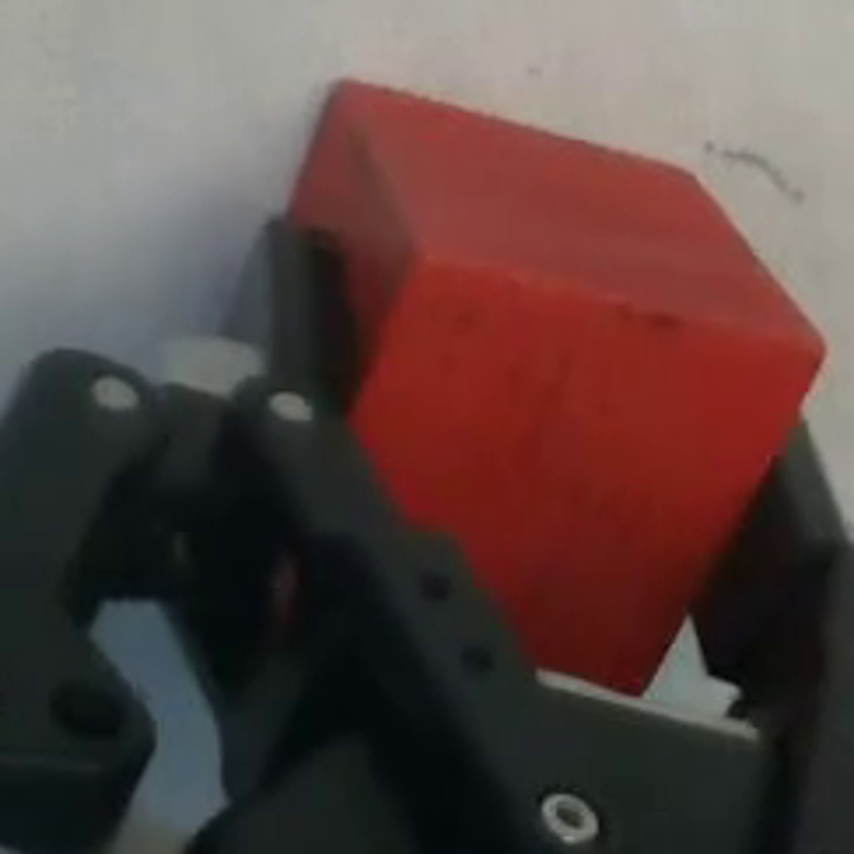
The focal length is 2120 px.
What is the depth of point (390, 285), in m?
0.21
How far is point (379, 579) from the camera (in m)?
0.17
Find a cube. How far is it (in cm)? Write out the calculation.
Location: (565, 383)
Endpoints: (346, 269), (753, 496)
Size in the image = √((753 − 346)² + (496 − 269)²) = 466 px
Physical size ≈ 4.9 cm
Distance from the camera = focal length × physical size / size in the image = 2120 × 4.9 / 466 = 22.3 cm
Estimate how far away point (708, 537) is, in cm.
22.8
